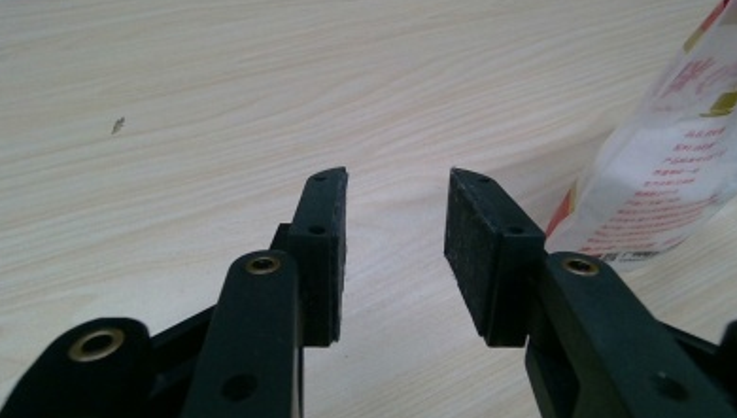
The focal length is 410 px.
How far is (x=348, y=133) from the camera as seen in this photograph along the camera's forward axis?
0.910ft

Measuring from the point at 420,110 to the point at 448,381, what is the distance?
0.607 feet

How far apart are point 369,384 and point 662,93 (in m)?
0.157

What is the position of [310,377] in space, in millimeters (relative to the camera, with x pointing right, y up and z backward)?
(-26, -75, -184)

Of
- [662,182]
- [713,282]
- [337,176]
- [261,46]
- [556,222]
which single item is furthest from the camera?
[261,46]

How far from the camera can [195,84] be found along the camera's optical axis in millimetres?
298

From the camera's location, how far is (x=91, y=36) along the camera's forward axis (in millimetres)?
323

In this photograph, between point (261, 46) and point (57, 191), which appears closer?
point (57, 191)

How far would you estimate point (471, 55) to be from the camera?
341 millimetres

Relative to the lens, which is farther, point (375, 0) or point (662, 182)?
point (375, 0)

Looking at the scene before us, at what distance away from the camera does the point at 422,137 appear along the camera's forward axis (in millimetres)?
279

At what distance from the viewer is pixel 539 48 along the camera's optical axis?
35.6 cm

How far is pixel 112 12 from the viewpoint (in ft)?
1.133

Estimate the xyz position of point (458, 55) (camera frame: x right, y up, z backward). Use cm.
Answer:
(7.5, 12.8, -34.0)

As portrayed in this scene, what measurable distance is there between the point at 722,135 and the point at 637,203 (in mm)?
35

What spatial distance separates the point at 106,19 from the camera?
13.33 inches

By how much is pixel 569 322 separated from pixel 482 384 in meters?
0.139
